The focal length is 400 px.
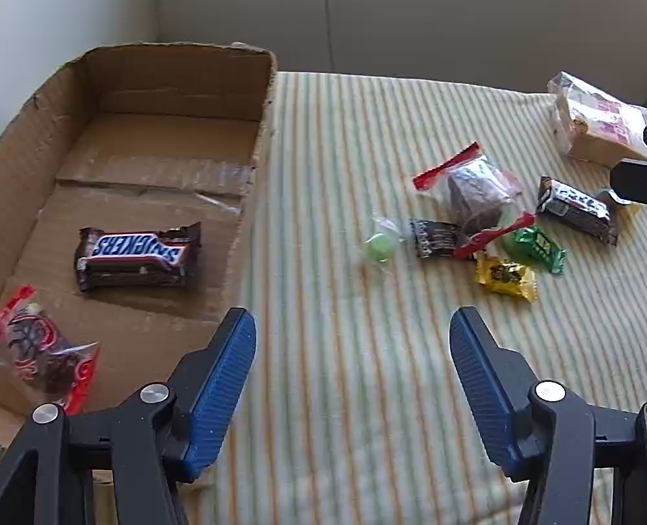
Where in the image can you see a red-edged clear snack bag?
[37,358]

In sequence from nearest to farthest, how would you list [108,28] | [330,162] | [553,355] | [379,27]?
[553,355]
[330,162]
[108,28]
[379,27]

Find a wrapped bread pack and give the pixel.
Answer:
[595, 123]

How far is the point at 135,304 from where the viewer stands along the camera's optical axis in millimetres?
201

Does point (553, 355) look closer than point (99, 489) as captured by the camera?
No

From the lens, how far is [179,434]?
7.2 cm

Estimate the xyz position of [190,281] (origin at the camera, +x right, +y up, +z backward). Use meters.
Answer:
(-0.074, -0.012, -0.213)

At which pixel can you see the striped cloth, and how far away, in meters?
(363, 462), 0.174 meters

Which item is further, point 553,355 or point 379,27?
point 379,27

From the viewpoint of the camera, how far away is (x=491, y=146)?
29.9 cm

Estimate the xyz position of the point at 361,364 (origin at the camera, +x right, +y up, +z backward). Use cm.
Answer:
(1.9, -5.3, -20.1)

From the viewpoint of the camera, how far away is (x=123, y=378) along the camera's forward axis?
0.180 m

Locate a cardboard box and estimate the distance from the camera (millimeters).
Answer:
(259, 146), 192 millimeters

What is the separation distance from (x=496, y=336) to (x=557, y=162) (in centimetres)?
18.9

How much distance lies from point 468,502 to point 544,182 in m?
0.232

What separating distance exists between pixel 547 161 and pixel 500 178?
0.389ft

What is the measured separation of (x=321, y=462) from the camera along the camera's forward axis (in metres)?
0.173

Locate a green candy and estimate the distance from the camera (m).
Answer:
[380,246], 0.228 m

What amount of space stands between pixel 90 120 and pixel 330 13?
464 mm

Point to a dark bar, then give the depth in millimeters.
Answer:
[579, 207], 248 millimeters

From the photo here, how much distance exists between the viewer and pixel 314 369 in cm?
19.7

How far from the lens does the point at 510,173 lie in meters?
0.282

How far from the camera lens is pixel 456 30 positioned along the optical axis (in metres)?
0.593
